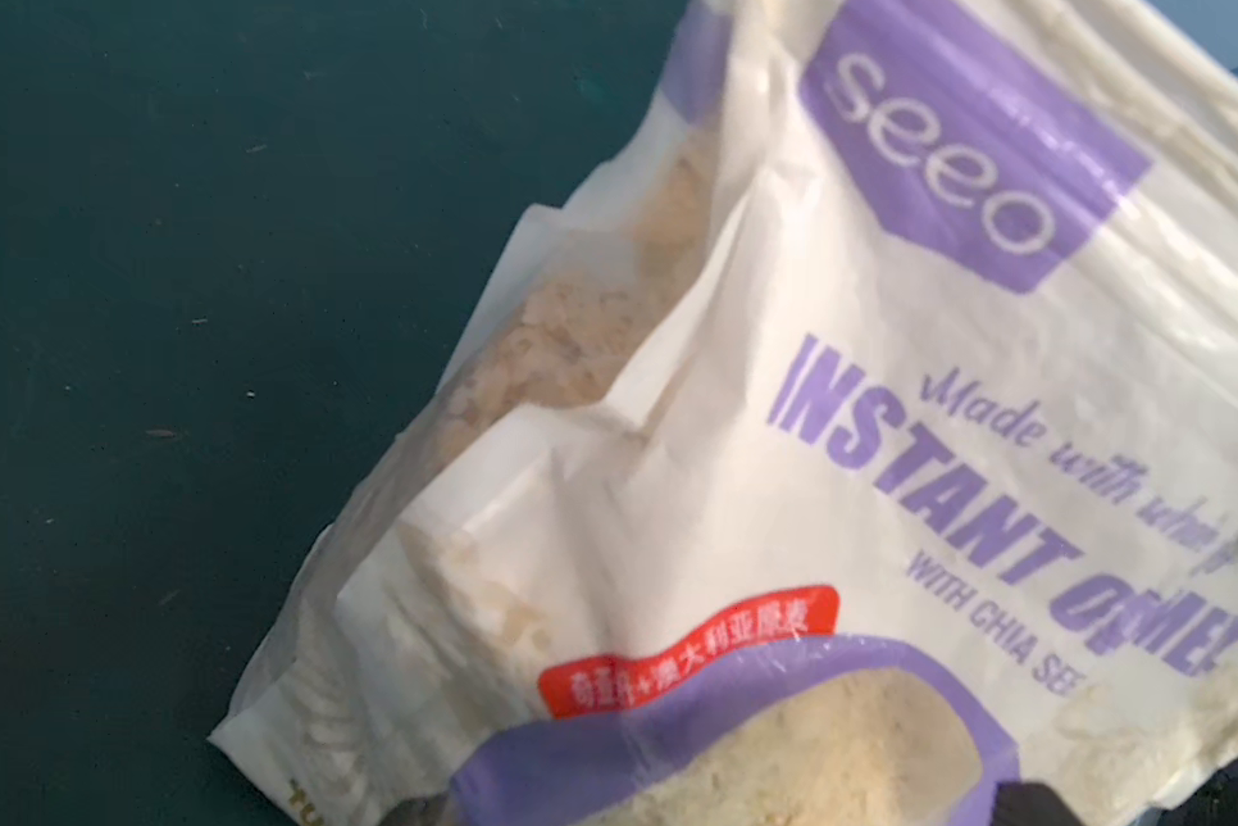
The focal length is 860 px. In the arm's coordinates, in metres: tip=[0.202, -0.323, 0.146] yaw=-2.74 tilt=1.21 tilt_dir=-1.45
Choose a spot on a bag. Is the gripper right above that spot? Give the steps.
Bag: at (801, 544)
Going straight down, the gripper lands at: (658, 817)
Gap right in the image ≈ 0.000 m
Gap up in the image ≈ 0.023 m
Image right, in the arm's axes = (cos(yaw), sin(yaw)) = (cos(-2.74), sin(-2.74)) = (-0.920, -0.391)
Image up, in the arm's axes = (-sin(yaw), cos(yaw)) = (0.391, -0.920)
Move = gap right · image right + gap up · image up = 0.000 · (-0.920, -0.391) + 0.023 · (0.391, -0.920) = (0.009, -0.021) m
Target = tip + move = (0.202, -0.323) + (0.009, -0.021) = (0.211, -0.344) m
Length of the move = √(0.009² + (-0.021)²) = 0.023 m
Lined up (within 0.02 m)? 0.023 ≥ 0.02, so no
